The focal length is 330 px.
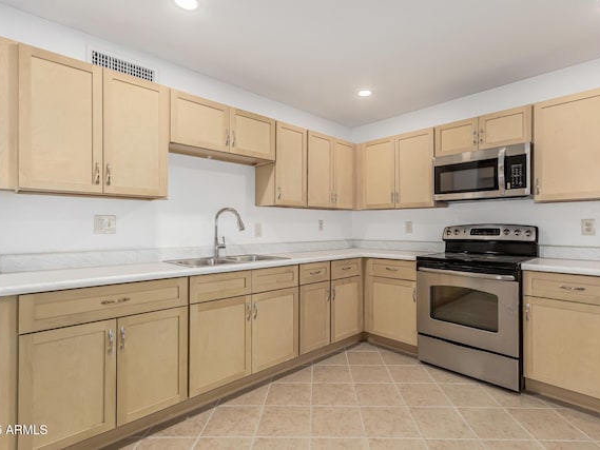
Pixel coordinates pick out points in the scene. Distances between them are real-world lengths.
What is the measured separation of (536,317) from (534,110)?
156 centimetres

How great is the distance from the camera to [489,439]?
5.90ft

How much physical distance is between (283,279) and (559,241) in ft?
7.38

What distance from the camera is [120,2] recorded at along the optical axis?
1885 mm

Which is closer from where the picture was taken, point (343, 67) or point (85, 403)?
point (85, 403)

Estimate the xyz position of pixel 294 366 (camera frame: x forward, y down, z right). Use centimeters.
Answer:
(277, 120, -4)

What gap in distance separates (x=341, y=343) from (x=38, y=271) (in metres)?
2.45

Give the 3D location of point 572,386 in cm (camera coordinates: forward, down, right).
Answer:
(208, 106, 179)

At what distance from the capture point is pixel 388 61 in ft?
8.22

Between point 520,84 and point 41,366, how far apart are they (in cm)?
385

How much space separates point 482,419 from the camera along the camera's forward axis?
1.99m

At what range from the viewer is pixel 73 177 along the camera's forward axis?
1.92m

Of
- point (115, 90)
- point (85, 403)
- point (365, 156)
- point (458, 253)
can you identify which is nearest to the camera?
point (85, 403)

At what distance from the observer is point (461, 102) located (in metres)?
3.17

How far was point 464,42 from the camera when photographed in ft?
7.26

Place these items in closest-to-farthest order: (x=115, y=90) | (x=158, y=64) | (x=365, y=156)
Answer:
(x=115, y=90), (x=158, y=64), (x=365, y=156)

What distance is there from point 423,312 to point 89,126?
2.81m

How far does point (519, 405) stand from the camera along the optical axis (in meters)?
2.14

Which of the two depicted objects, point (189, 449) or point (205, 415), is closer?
point (189, 449)

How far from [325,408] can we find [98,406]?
1322 mm

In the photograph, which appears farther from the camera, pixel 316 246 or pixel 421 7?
pixel 316 246

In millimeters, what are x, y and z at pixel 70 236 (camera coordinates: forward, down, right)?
(2132, 74, -1470)

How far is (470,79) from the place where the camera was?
2.77m
